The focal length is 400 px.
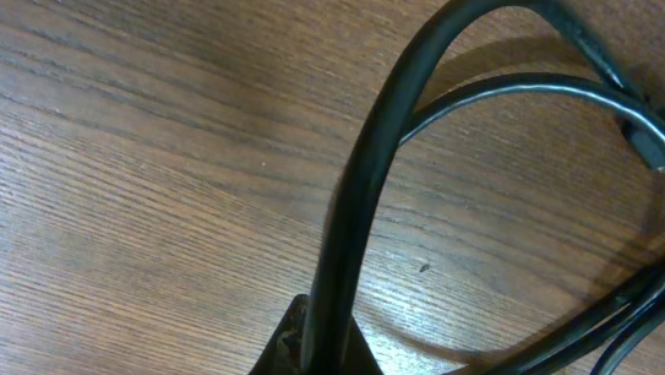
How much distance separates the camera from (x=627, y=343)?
0.542 feet

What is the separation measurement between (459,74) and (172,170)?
0.314 ft

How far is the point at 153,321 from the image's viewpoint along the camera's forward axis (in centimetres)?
14.5

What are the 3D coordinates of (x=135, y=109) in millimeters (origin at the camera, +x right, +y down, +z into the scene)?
(-59, -23, 118)

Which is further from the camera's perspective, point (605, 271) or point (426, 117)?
point (605, 271)

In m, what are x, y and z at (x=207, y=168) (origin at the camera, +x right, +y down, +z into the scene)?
(-0.040, -0.006, 0.127)

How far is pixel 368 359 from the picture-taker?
65 millimetres

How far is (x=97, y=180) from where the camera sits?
0.409 feet

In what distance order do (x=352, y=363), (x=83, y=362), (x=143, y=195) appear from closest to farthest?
(x=352, y=363) < (x=143, y=195) < (x=83, y=362)

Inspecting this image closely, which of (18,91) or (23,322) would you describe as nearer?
(18,91)

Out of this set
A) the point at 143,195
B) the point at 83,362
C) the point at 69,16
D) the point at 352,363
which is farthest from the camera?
the point at 83,362

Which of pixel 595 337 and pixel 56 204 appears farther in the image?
pixel 595 337

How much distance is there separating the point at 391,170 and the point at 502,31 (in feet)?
0.18

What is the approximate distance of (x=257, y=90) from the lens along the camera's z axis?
0.12 metres

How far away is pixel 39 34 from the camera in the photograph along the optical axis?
108 mm

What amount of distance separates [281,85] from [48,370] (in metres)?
0.14

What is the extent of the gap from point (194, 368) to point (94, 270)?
5.4 centimetres

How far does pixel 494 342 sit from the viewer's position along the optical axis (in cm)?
16.4

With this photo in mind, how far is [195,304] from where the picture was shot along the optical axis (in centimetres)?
14.4

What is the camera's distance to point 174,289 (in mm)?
141

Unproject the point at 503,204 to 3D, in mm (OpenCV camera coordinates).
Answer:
(61, 6, 141)

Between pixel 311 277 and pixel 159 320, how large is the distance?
58 millimetres

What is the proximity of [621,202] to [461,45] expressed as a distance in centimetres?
8.7
